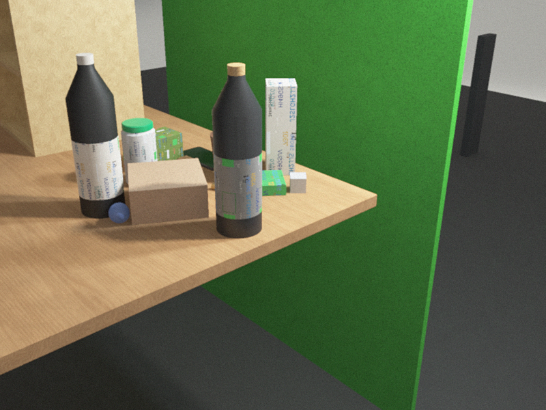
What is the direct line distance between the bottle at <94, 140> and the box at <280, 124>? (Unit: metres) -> 0.42 metres.
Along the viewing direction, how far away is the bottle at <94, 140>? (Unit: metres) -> 1.10 metres.
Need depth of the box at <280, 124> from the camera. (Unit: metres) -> 1.33 metres.
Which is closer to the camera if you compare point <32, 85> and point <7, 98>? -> Point <32, 85>.
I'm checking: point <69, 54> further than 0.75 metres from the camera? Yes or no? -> Yes.
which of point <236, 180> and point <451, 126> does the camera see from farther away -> Point <451, 126>.
